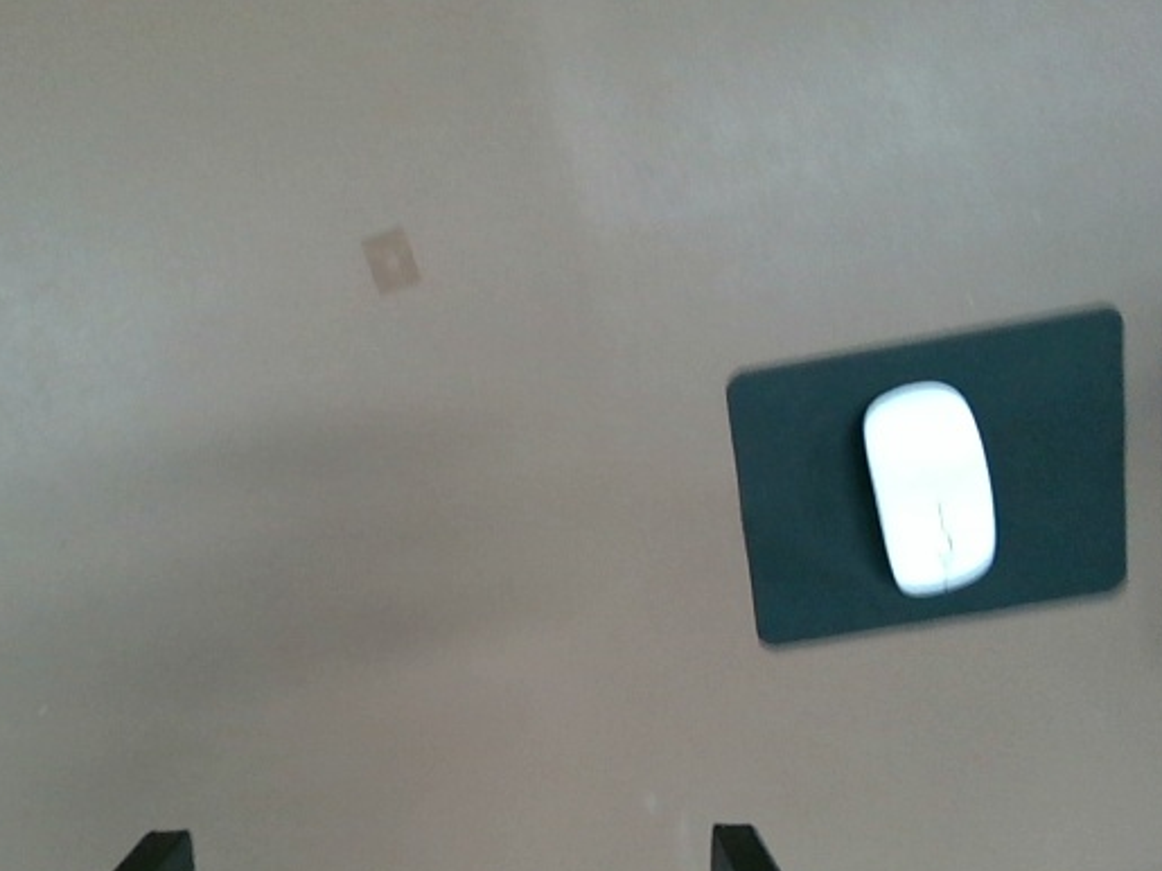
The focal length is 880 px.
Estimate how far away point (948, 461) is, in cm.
45.5
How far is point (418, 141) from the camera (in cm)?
44.1
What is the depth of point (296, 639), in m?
0.516
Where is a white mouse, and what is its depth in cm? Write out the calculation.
Position in the image: (919, 429)
Edge pixels: (911, 383), (952, 587)
Apparent size = √((952 − 911)² + (587 − 383)²) = 208 px
Actual size ≈ 11.5 cm
Depth = focal length × actual size / apparent size = 880 × 11.5 / 208 = 48.7 cm
